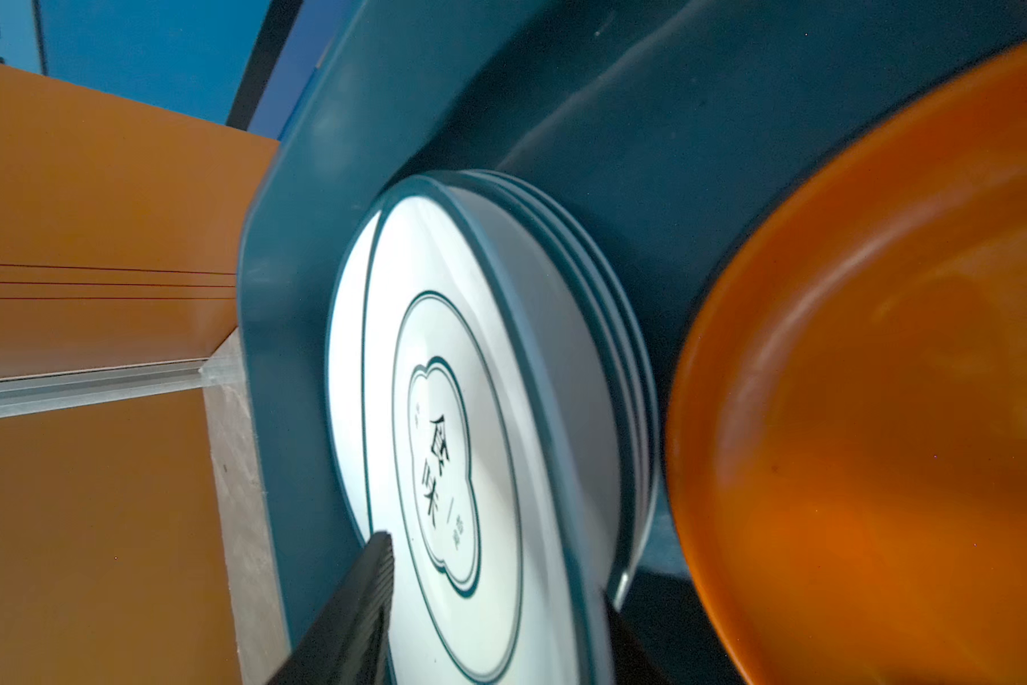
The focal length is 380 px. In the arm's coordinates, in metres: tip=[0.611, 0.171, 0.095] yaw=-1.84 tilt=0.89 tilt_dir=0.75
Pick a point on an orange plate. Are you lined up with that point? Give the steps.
Orange plate: pixel (846, 431)
Spot straight below the gripper: (517, 518)
Error right in the picture: about 0.065 m
Error up in the picture: about 0.029 m
Picture right, in the arm's axes = (cos(yaw), sin(yaw)) = (cos(-1.84), sin(-1.84)) = (-0.266, -0.964)
Picture up, in the arm's axes = (-sin(yaw), cos(yaw)) = (0.964, -0.266)
Move = error right * picture right + error up * picture up = 0.065 * (-0.266, -0.964) + 0.029 * (0.964, -0.266) = (0.011, -0.070) m
Target = tip + move = (0.611, 0.171) + (0.011, -0.070) = (0.622, 0.101) m
Distance to move = sqrt(0.011^2 + (-0.070)^2) = 0.071 m
Lined up (within 0.02 m)? 0.071 >= 0.02, so no
